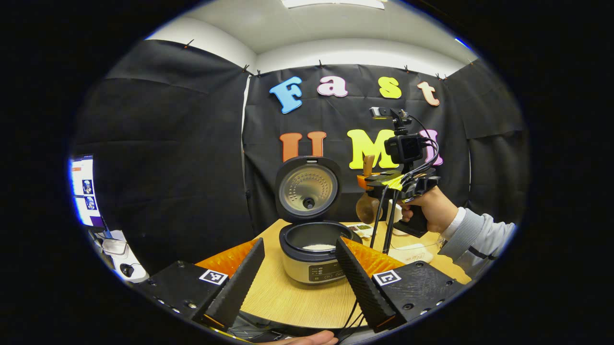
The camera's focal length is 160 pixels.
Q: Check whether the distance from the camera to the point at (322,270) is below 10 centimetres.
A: no
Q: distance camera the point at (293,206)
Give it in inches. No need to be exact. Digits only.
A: 19
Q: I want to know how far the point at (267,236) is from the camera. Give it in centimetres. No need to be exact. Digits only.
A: 67
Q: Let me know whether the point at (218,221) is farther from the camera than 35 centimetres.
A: yes
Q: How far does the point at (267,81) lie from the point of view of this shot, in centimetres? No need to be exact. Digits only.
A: 103
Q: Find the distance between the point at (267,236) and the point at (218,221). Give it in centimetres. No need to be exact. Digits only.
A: 40
